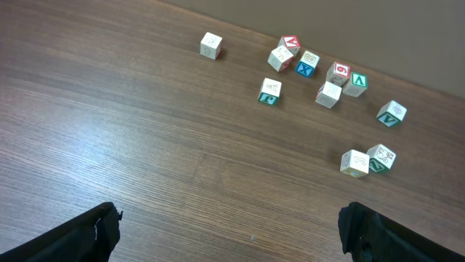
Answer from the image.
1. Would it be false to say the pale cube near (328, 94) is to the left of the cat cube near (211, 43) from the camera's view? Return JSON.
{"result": "yes"}
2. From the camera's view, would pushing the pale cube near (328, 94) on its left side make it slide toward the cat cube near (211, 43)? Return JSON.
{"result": "no"}
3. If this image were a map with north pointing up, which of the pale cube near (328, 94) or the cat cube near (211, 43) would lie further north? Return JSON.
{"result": "the cat cube"}
